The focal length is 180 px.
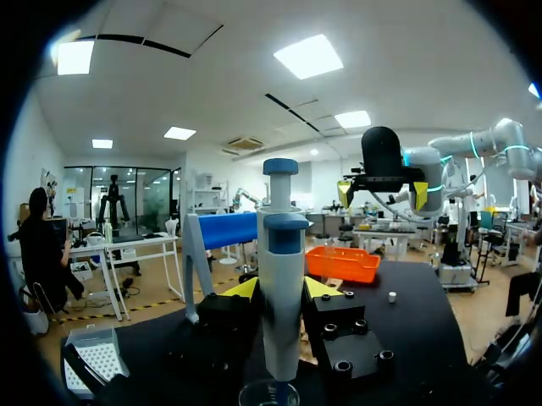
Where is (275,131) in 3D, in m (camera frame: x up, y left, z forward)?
(1.749, 0.094, 3.643)

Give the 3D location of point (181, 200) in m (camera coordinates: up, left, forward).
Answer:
(0.332, 2.762, 4.522)

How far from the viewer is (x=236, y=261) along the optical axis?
123.38 inches

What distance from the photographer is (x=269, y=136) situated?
154.89 inches

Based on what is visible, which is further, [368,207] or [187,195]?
[187,195]

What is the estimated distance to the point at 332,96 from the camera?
2213mm

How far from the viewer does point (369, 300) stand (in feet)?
1.45

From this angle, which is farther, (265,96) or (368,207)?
(368,207)

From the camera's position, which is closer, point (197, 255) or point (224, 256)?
point (197, 255)

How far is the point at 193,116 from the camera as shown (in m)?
2.60

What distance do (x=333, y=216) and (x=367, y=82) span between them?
3.04 m

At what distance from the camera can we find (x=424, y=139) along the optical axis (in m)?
2.92

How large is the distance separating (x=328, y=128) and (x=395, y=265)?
343.7 centimetres

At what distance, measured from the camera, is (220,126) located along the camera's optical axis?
3.18 meters

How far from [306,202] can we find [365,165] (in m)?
5.72

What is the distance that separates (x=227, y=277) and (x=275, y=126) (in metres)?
2.92

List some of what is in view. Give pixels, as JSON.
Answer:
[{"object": "pipette", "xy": [280, 254]}]

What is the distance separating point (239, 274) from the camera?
100.55 inches
